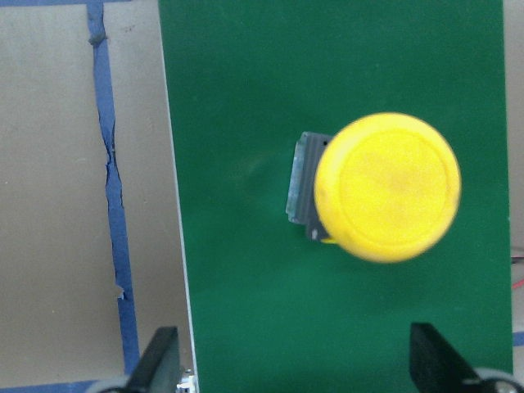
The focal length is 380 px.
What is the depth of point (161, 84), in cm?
22.6
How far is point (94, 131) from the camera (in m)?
0.226
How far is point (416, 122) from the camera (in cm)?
13.6
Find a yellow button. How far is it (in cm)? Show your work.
Position in the image: (388, 176)
Opposite edges: (387, 113), (387, 261)
Size in pixels = 261 - 113 = 148 px
Physical size ≈ 5.3 cm
Depth = focal length · physical size / size in pixels = 380 · 5.3 / 148 = 13.6 cm
